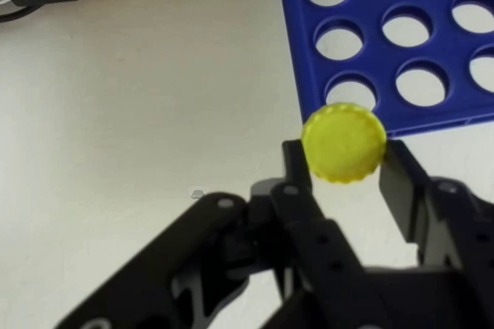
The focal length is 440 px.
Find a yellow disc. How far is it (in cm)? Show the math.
Pixel: (344, 134)
Edge pixels: (333, 104), (356, 180)
Apparent size = sqrt((356 - 333)^2 + (180 - 104)^2) = 79 px
Actual size: about 2.9 cm
Depth = focal length * actual size / apparent size = 440 * 2.9 / 79 = 16.2 cm
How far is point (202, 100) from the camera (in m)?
0.44
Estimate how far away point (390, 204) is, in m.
0.16
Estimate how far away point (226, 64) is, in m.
0.45
